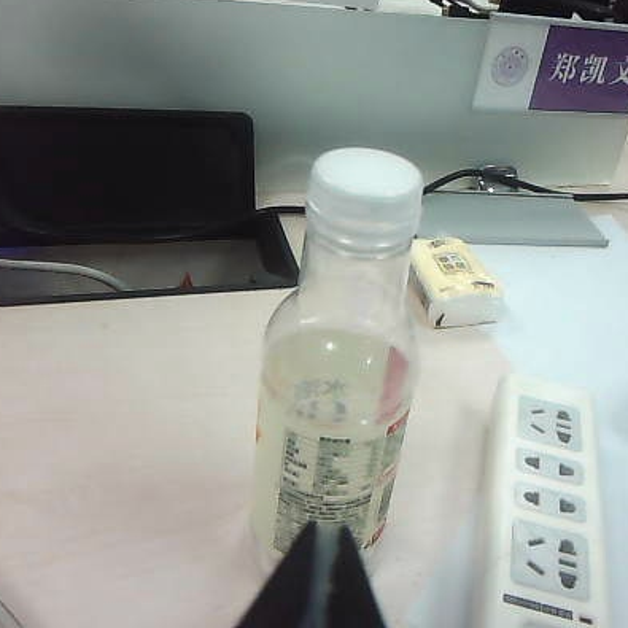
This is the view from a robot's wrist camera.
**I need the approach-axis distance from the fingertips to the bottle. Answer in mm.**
About 148 millimetres.

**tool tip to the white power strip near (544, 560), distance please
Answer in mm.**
That's about 256 millimetres.

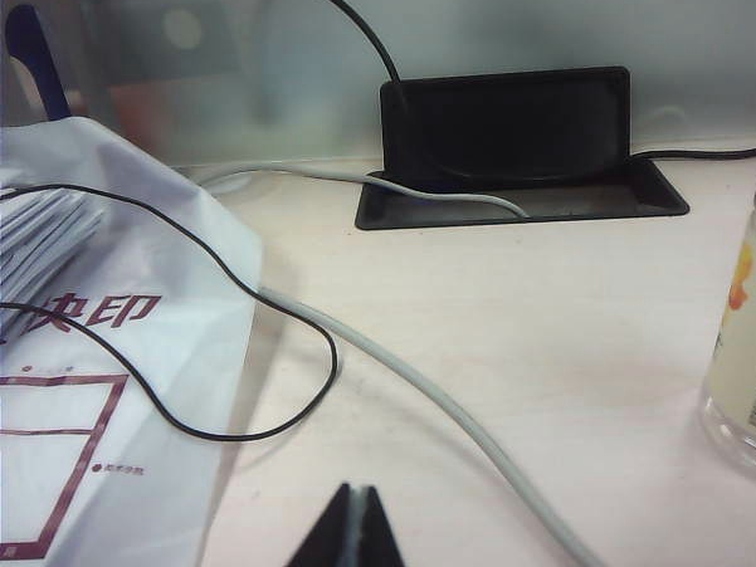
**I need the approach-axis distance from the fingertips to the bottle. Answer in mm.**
About 114 millimetres.

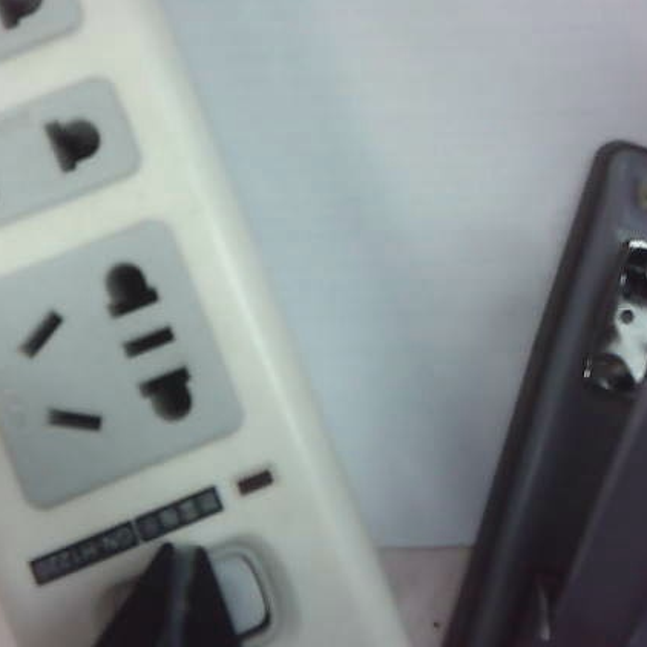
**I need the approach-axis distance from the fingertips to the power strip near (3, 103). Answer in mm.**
About 39 millimetres.

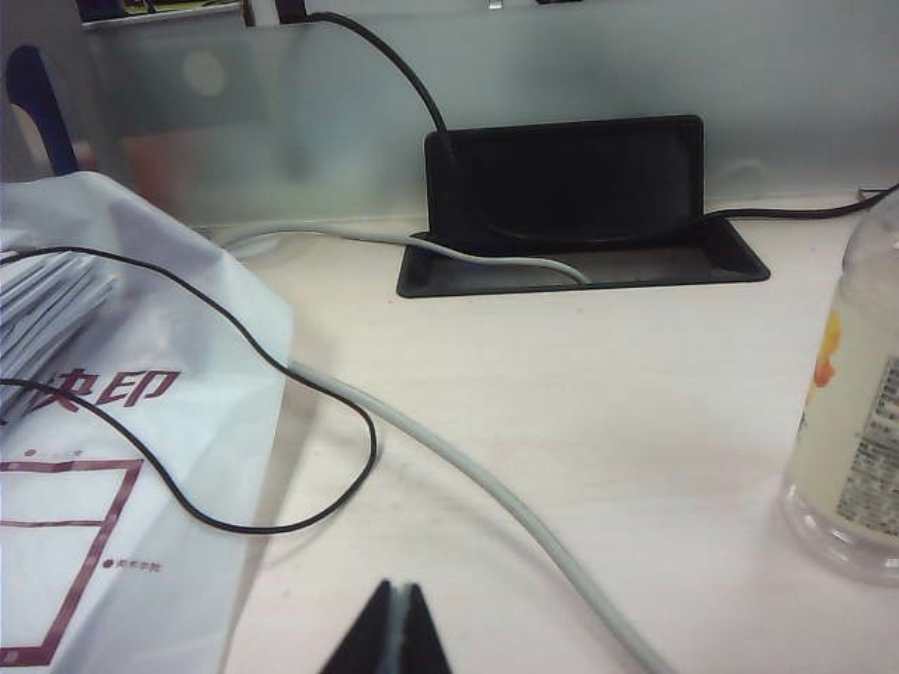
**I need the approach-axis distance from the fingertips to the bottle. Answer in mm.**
About 114 millimetres.

